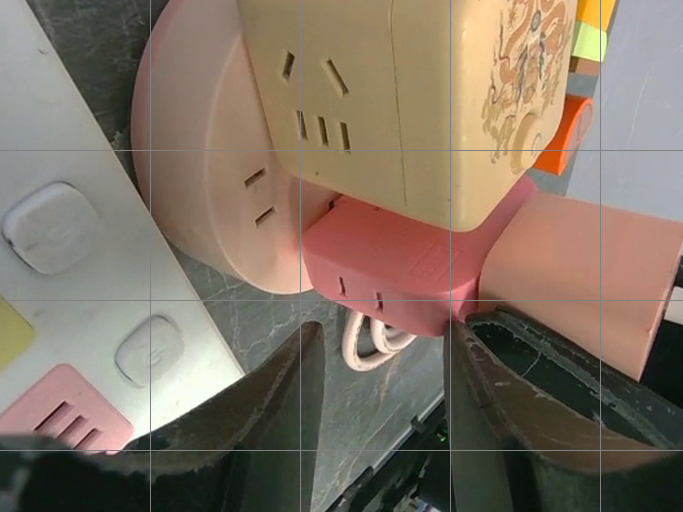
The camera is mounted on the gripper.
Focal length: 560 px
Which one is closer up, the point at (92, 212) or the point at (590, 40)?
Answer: point at (92, 212)
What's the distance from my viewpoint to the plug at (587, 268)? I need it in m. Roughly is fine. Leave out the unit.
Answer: 0.13
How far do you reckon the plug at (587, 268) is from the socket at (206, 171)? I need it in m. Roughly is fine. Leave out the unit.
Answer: 0.09
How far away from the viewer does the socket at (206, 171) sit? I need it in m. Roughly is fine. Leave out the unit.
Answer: 0.13
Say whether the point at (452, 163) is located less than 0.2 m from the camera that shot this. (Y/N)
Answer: Y
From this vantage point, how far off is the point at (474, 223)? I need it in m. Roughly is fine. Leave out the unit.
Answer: 0.12
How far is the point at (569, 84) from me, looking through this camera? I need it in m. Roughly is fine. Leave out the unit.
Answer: 0.45
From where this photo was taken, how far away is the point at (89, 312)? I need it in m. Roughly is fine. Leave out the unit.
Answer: 0.12
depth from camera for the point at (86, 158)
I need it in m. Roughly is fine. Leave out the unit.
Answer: 0.11
